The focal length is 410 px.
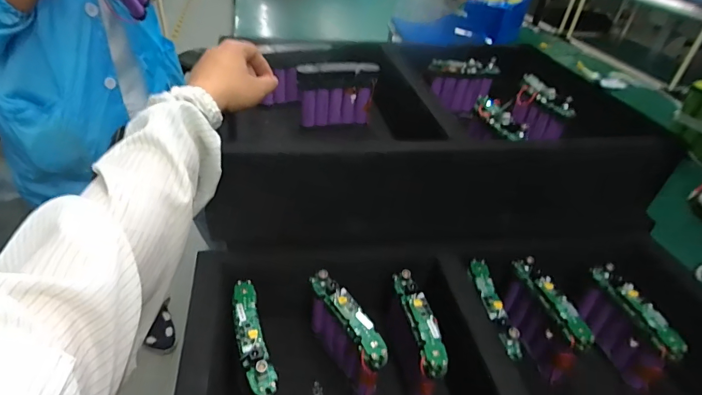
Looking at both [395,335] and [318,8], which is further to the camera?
[318,8]

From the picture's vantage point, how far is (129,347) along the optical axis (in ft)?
0.767

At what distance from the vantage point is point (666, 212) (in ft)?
2.683

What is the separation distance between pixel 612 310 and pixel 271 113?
0.534 meters

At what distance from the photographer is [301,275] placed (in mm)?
479

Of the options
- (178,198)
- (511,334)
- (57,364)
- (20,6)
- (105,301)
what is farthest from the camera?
(20,6)

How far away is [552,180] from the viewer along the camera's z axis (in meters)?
0.487

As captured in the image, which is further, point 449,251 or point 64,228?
point 449,251

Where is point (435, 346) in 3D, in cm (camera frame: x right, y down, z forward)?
(7.9, 13.9, 38.6)

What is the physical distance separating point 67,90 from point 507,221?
733 mm

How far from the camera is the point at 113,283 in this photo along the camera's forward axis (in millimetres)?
220

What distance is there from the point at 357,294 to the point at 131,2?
21.19 inches

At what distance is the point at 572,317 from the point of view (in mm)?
428

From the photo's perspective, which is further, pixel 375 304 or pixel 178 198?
pixel 375 304

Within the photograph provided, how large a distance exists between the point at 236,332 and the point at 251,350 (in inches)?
1.11

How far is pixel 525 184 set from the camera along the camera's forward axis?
48.5 cm

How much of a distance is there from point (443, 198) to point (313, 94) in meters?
0.252

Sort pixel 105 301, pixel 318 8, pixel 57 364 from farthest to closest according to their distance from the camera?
pixel 318 8 > pixel 105 301 > pixel 57 364

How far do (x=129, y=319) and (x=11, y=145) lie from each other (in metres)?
0.665

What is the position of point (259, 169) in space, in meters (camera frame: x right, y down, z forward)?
(-0.101, -0.031, 0.444)

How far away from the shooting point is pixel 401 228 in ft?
1.610

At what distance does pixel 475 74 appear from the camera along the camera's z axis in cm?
67.3

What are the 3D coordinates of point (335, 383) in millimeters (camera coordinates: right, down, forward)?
(-17, 199, 435)
